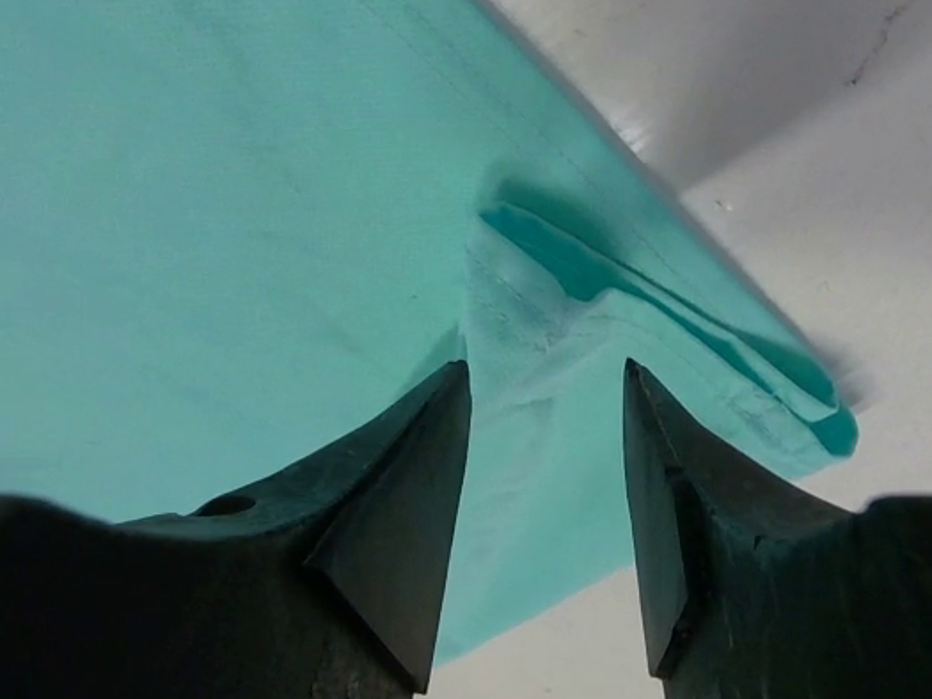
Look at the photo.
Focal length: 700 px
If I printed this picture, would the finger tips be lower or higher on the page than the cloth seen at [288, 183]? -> lower
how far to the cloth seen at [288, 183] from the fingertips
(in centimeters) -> 8.6
